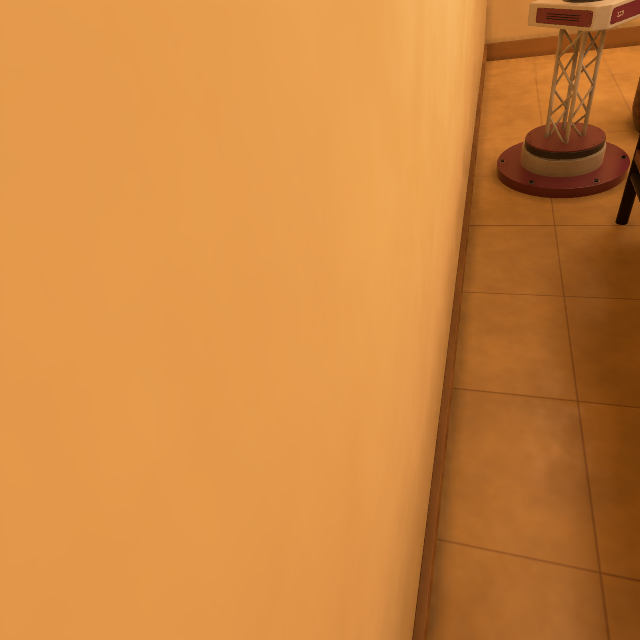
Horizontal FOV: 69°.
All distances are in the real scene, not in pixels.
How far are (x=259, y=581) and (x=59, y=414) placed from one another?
0.424ft

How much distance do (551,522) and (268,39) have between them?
119.1 cm

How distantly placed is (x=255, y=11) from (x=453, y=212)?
1.140 metres

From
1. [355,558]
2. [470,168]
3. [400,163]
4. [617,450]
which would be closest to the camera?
[355,558]

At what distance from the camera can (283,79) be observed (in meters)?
0.175

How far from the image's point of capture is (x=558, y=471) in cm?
114.8

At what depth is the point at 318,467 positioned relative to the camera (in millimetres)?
247

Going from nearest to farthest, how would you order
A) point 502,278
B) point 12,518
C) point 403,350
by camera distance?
point 12,518
point 403,350
point 502,278

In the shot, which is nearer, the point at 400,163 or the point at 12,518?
the point at 12,518

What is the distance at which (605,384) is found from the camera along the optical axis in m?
1.307

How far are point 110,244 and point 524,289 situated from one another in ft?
5.684

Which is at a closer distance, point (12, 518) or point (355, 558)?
point (12, 518)

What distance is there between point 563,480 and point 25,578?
1.272 meters

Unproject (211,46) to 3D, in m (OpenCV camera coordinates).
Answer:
(-0.030, -0.076, 0.129)

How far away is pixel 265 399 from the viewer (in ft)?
0.584

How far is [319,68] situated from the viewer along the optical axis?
21.1 centimetres

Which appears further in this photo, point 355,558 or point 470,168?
point 470,168

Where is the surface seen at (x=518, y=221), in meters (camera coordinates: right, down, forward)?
(0.833, -0.414, 1.965)

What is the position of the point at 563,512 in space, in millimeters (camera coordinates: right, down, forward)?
(559, 442, 1075)

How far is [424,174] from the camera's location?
1.950 feet

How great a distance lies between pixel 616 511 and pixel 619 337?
0.578 metres

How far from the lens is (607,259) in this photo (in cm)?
169.3

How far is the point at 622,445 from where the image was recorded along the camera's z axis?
3.834 ft
